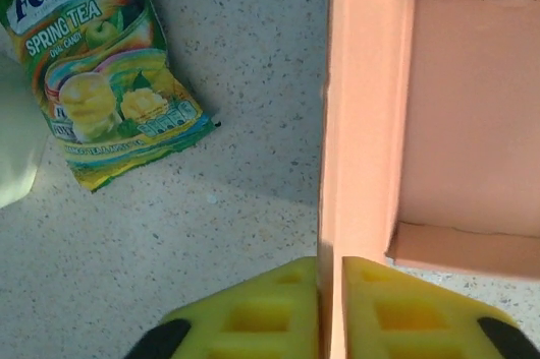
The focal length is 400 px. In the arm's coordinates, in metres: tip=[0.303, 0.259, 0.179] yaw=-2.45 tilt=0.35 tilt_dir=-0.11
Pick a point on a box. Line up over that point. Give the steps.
Box: at (484, 99)
Where the gripper would land: (391, 144)
Error right in the image ~ 0.050 m
Error up in the image ~ 0.022 m
Image right, in the arm's axes = (cos(yaw), sin(yaw)) = (cos(-2.45), sin(-2.45)) = (-0.770, -0.638)
Image up, in the arm's axes = (-sin(yaw), cos(yaw)) = (0.638, -0.770)
Move = error right * image right + error up * image up = 0.050 * (-0.770, -0.638) + 0.022 * (0.638, -0.770) = (-0.024, -0.049) m
Target = tip + move = (0.303, 0.259) + (-0.024, -0.049) = (0.279, 0.210) m
Distance to move = sqrt((-0.024)**2 + (-0.049)**2) = 0.055 m
Lined up before moving (within 0.02 m)? 0.055 >= 0.02, so no
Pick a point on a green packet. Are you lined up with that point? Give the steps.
Green packet: at (76, 14)
Where the gripper would land: (391, 144)
Error right in the image ~ -0.190 m
Error up in the image ~ 0.076 m
Image right, in the arm's axes = (cos(yaw), sin(yaw)) = (cos(-2.45), sin(-2.45)) = (-0.770, -0.638)
Image up, in the arm's axes = (-sin(yaw), cos(yaw)) = (0.638, -0.770)
Move = error right * image right + error up * image up = -0.190 * (-0.770, -0.638) + 0.076 * (0.638, -0.770) = (0.195, 0.063) m
Target = tip + move = (0.303, 0.259) + (0.195, 0.063) = (0.498, 0.322) m
Distance to move = sqrt(0.195**2 + 0.063**2) = 0.205 m
Lined up (within 0.02 m)? 0.205 >= 0.02, so no
